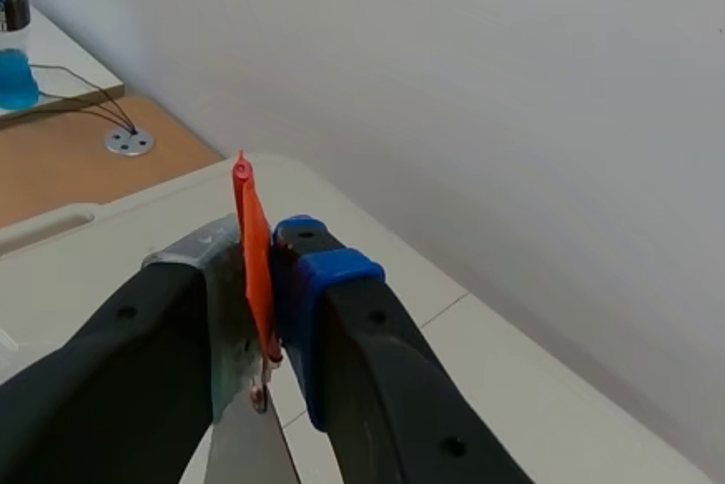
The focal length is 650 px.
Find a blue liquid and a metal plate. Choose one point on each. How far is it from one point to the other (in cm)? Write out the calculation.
Blue liquid: pixel (15, 92), depth: about 102.4 cm
Metal plate: pixel (122, 142), depth: about 102.6 cm
Difference across the image: about 18.7 cm
Depth difference = 102.6 - 102.4 = 0.2 cm
Distance = sqrt(difference across the image^2 + depth difference^2) = sqrt(18.7^2 + 0.2^2) = 18.7 cm
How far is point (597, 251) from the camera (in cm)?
64.9
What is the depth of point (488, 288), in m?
0.766
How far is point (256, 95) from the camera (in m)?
0.928
